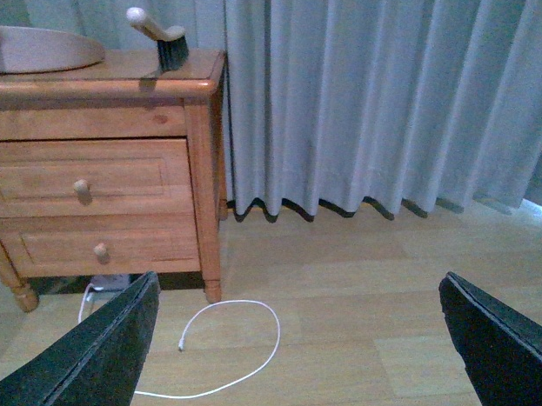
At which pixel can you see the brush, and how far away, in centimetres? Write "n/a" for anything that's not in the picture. (162, 40), 59.3 cm
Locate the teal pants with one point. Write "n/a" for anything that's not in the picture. n/a
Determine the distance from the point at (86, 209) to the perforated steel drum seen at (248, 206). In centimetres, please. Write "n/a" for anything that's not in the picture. n/a
